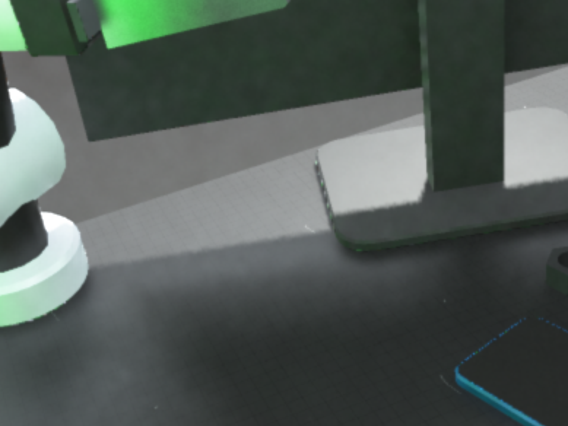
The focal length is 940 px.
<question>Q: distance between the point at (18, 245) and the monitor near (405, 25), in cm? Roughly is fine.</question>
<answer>~33 cm</answer>
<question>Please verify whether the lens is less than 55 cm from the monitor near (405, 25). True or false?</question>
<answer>False</answer>
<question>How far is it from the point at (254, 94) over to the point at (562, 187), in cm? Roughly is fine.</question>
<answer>~24 cm</answer>
